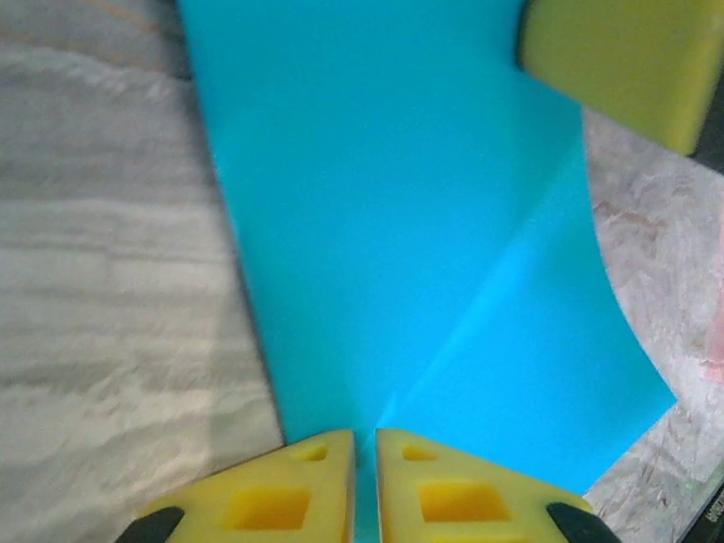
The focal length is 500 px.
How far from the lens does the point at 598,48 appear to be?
0.089 metres

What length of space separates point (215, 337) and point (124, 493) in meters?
0.025

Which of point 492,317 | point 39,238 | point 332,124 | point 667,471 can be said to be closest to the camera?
point 39,238

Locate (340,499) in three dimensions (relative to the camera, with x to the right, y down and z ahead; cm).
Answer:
(-0.3, 3.0, 6.6)

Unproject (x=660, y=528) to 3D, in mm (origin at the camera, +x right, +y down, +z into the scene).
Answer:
(151, 131, 252)

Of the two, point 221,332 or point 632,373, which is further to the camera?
point 632,373

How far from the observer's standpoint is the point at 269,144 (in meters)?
0.071

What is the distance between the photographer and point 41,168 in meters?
0.054

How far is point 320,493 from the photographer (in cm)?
6.7

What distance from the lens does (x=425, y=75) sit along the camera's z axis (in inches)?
3.44

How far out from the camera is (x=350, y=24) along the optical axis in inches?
2.96

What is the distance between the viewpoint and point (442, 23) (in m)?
0.088

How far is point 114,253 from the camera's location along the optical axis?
6.1cm

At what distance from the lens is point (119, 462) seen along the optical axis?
6.7 cm

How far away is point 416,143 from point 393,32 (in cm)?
1.9

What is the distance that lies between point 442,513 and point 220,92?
6.7 cm

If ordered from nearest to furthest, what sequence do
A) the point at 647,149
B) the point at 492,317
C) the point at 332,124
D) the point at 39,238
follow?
the point at 39,238 → the point at 332,124 → the point at 492,317 → the point at 647,149

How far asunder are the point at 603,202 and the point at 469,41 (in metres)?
0.074

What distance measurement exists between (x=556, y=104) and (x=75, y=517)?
0.392ft

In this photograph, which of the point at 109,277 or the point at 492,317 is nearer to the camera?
the point at 109,277

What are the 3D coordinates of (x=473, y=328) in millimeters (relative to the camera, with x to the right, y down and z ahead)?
(25, 13, 110)

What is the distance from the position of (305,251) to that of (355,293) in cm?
1.3

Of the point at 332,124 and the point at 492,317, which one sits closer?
the point at 332,124
